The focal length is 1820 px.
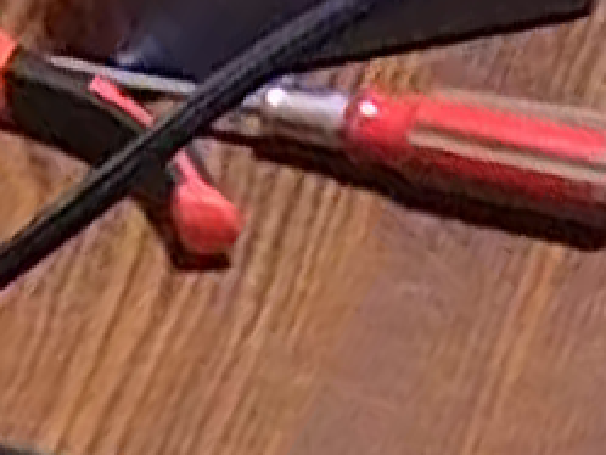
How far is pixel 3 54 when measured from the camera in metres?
0.42

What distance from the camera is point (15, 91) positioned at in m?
0.42

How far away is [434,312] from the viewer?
1.235ft

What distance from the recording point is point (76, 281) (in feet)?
1.26

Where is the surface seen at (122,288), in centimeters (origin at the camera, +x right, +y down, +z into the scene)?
(-3.7, 1.3, 38.2)

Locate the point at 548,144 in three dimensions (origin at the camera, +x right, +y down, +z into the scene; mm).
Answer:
(52, -18, 385)

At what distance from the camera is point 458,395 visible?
0.36m

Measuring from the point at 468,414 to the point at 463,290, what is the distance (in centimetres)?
3.6

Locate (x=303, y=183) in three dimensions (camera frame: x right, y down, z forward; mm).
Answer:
(0, -10, 407)

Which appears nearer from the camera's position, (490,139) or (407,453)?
(407,453)

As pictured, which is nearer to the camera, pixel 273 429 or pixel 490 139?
pixel 273 429

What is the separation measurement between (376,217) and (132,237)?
53mm

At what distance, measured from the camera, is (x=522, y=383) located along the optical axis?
36.1 centimetres

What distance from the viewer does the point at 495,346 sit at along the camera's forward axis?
14.51 inches

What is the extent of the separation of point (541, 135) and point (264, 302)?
0.07 m

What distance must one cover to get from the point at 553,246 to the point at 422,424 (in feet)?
0.19

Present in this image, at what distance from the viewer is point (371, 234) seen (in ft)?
1.29

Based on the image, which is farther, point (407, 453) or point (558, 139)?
point (558, 139)

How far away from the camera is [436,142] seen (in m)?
0.39

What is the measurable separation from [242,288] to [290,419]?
0.04 m

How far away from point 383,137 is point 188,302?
5.8 centimetres
